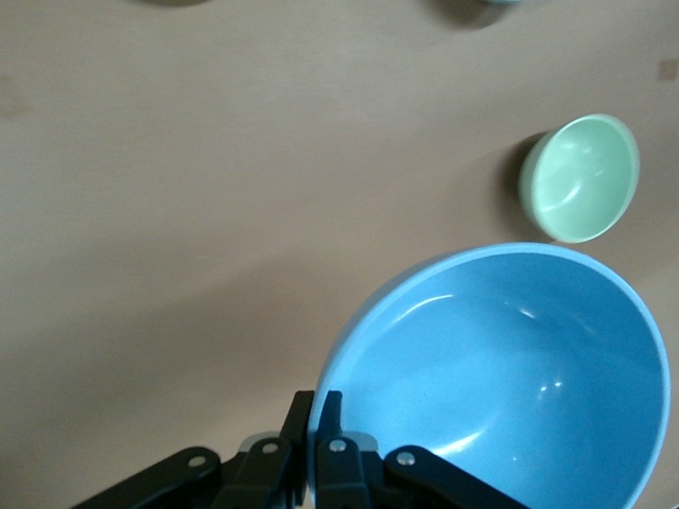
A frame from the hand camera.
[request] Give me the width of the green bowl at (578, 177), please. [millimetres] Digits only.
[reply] 137
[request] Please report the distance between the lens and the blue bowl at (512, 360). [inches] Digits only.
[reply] 7.4
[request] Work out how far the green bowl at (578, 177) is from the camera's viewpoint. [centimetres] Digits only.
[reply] 47.4
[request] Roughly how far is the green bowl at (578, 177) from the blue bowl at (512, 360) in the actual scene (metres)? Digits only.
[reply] 0.374
